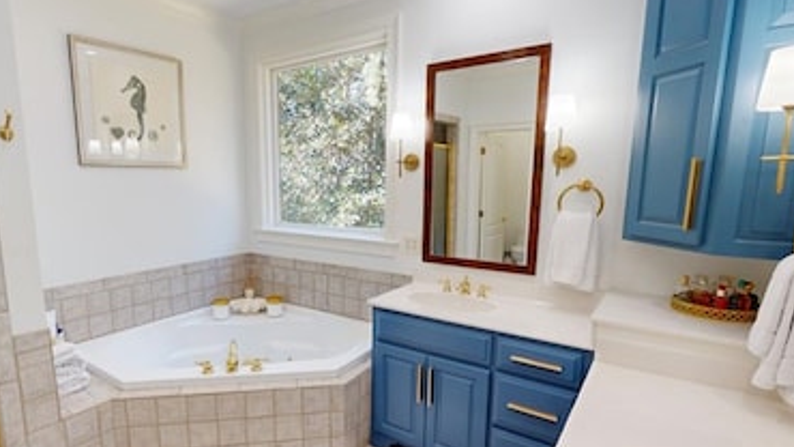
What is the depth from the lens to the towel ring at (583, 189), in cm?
217.1
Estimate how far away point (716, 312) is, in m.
1.653
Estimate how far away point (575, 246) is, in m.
2.150
